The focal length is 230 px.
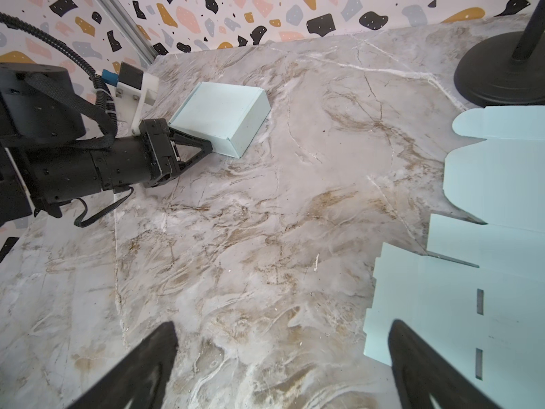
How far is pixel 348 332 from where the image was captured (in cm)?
21.7

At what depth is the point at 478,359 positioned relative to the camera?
0.581 ft

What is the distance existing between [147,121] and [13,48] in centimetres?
48.5

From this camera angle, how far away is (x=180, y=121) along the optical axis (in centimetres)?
40.2

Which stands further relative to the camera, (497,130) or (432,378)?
(497,130)

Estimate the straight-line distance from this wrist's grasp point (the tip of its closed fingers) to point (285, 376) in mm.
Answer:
164

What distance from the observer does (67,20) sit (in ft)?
1.811

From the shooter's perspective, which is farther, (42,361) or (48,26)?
(48,26)

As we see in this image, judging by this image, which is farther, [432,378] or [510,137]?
[510,137]

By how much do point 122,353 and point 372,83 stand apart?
48.5 cm

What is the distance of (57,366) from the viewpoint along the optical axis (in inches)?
12.70

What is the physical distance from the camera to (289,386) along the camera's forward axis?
8.51 inches

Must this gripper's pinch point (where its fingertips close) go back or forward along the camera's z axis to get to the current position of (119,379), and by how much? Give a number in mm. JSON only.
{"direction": "back", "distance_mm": 28}

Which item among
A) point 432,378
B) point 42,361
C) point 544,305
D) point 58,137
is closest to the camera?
point 432,378

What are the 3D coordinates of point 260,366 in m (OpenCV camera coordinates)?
(-0.011, 0.151, 0.232)

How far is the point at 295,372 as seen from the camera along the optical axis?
0.219m

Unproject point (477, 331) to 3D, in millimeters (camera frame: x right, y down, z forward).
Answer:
(170, 98, 184)

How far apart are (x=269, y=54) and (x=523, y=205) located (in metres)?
0.467

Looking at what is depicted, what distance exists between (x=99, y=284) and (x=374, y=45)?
0.567 metres

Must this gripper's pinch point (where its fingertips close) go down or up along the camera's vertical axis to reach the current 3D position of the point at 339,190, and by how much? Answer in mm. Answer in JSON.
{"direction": "up", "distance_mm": 66}

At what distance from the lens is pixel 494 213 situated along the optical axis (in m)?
0.214

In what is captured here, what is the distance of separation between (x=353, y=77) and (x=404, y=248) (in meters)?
0.268

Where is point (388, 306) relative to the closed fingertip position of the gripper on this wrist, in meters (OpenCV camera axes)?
(0.104, 0.039, 0.114)

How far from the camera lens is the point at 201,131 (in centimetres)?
37.0

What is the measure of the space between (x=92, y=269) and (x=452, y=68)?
605mm

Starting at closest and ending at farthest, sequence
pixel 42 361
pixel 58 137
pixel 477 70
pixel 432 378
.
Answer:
pixel 432 378 < pixel 58 137 < pixel 477 70 < pixel 42 361

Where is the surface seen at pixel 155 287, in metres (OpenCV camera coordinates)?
(-0.159, 0.106, 0.322)
